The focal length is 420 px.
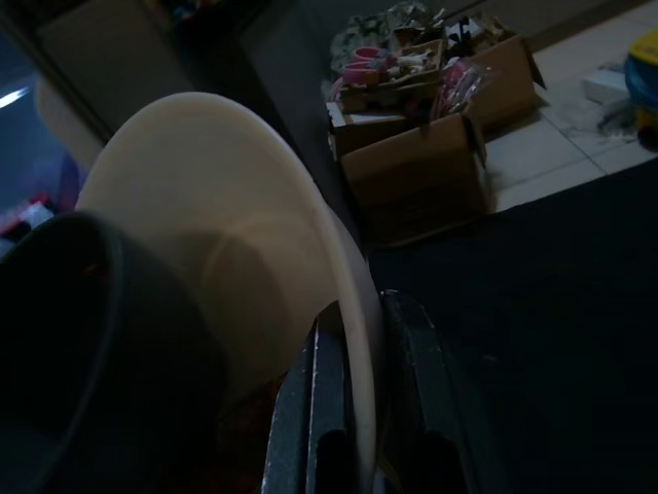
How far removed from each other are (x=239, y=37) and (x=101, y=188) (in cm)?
86.0

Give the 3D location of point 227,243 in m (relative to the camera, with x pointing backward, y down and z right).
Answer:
(-0.148, 0.000, -0.036)

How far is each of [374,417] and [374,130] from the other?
3.662ft

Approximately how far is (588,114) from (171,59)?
48.40 inches

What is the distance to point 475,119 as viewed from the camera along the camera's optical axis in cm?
109.5

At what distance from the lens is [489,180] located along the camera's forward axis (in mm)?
1294

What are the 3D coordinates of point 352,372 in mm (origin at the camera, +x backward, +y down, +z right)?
(-71, 22, 4)

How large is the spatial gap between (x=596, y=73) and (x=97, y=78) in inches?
56.18

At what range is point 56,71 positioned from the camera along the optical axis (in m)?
0.842

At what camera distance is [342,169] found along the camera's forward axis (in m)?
1.158

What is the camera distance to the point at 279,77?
101.6 cm

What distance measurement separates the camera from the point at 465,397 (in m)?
0.069

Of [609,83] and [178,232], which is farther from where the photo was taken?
[609,83]

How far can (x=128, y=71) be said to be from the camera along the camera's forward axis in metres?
0.846

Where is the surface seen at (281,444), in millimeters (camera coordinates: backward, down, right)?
(-63, 30, -7)

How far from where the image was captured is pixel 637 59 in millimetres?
998

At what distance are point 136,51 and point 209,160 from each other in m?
0.871

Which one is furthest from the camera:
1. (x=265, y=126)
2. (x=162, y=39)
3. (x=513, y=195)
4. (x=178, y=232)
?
(x=513, y=195)

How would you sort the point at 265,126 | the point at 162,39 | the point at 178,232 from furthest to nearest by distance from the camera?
the point at 162,39
the point at 178,232
the point at 265,126

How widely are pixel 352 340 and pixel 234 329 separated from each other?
0.286 feet

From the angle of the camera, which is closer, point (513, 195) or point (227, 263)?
point (227, 263)

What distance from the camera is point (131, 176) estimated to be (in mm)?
128

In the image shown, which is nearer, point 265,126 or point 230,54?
point 265,126
